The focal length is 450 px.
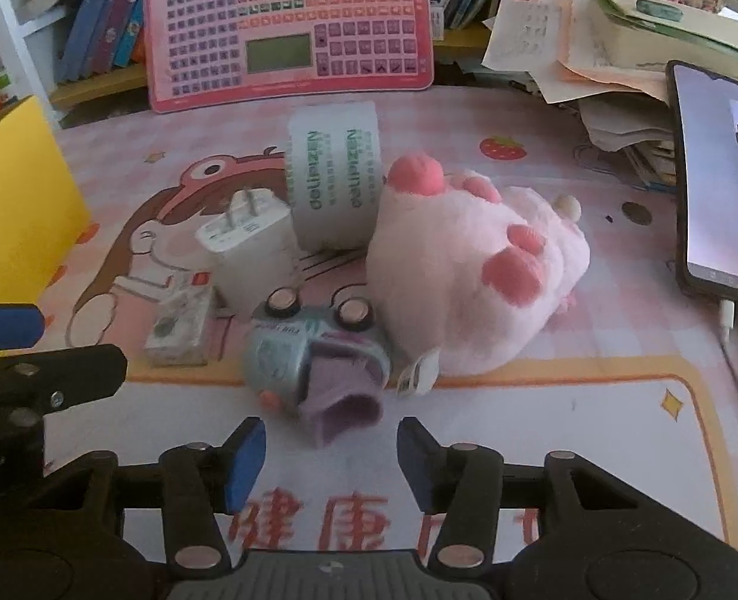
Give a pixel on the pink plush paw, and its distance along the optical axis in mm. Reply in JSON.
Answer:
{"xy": [469, 258], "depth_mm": 151}

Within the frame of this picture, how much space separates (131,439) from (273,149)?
0.257 m

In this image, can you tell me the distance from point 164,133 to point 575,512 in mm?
464

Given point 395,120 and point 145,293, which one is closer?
point 145,293

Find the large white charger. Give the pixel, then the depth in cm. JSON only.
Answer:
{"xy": [248, 252], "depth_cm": 20.0}

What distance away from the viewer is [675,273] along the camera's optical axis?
216 mm

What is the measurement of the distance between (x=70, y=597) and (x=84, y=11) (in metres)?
0.688

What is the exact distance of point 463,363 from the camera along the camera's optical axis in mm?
161

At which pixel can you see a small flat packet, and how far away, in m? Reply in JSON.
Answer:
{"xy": [179, 327], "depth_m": 0.207}

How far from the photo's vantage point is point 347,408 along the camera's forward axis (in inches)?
6.69

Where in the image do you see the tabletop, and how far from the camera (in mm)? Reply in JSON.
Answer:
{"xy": [613, 450], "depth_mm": 167}

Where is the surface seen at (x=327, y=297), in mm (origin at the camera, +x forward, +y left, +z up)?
(236, 22, 1)

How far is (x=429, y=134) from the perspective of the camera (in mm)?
352

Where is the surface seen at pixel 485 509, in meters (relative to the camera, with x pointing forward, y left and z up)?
(0.069, -0.021, -0.035)

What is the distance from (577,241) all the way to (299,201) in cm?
12.7

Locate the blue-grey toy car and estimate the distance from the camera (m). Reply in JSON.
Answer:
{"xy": [312, 350], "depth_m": 0.166}

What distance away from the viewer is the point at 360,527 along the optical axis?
0.155 metres

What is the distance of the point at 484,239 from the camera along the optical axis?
0.155m

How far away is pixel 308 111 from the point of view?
0.209 meters

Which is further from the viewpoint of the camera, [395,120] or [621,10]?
[395,120]

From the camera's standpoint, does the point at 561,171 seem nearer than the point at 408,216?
No

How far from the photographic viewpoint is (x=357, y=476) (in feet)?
0.555

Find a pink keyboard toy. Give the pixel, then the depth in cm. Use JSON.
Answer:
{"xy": [290, 12], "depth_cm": 39.0}
